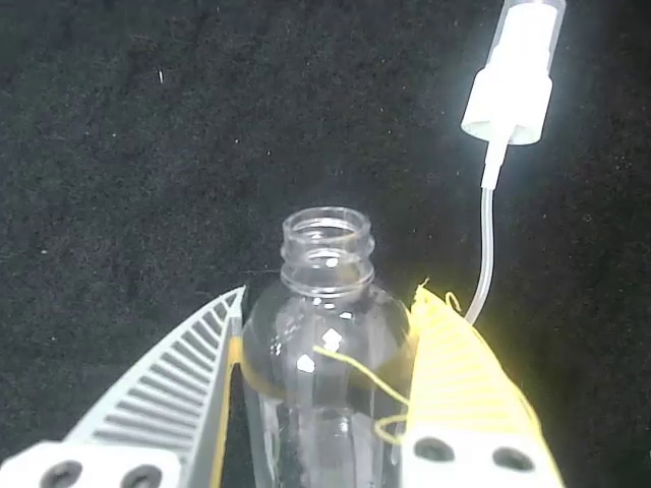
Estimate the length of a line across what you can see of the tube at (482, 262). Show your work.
Real span ≈ 4.4 cm
Opposite edges: (475, 320), (493, 190)
Apparent span = √((493 − 475)² + (320 − 190)²) = 131 px
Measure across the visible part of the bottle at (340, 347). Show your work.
Real span ≈ 3.9 cm
Opposite edges: (243, 347), (405, 347)
Apparent span = 405 − 243 = 162 px
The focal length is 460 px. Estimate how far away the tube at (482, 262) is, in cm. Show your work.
Distance from the camera = focal length × real span ÷ apparent span = 460 × 4.4 ÷ 131 = 15.5 cm
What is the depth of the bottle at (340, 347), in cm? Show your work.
Distance from the camera = focal length × real span ÷ apparent span = 460 × 3.9 ÷ 162 = 11.1 cm
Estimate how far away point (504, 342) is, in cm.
15.8
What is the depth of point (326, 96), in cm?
15.6
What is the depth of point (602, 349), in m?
0.16
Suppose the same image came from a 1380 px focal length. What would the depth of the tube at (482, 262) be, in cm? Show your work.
Distance from the camera = focal length × real span ÷ apparent span = 1380 × 4.4 ÷ 131 = 46.4 cm
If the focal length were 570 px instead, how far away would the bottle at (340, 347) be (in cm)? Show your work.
Distance from the camera = focal length × real span ÷ apparent span = 570 × 3.9 ÷ 162 = 13.7 cm
